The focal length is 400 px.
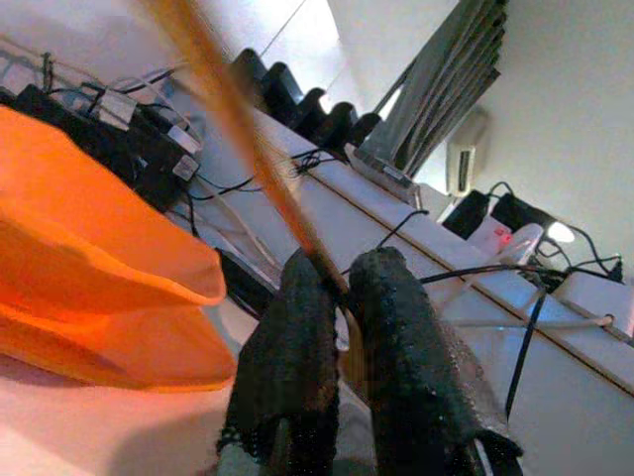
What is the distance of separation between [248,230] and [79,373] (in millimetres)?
442

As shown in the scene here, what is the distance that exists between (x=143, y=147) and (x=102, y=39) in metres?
0.215

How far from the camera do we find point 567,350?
43.1 cm

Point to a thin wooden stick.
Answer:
(232, 108)

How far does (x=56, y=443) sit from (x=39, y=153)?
20.3cm

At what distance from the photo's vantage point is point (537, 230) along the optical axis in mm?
493

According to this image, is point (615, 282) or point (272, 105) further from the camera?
point (272, 105)

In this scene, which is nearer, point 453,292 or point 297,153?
point 453,292

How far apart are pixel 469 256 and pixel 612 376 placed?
18.8 centimetres

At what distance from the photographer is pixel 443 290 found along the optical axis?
483mm

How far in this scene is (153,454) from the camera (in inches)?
6.94

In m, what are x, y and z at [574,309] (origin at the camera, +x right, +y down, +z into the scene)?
(0.279, 0.082, 0.426)

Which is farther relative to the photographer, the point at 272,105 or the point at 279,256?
the point at 272,105

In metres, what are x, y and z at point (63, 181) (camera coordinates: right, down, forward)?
(-0.180, -0.037, 0.281)

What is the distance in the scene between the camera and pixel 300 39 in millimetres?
952

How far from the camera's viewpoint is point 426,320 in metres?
0.068

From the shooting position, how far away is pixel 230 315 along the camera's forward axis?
439mm

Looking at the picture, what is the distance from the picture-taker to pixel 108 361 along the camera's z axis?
200 mm
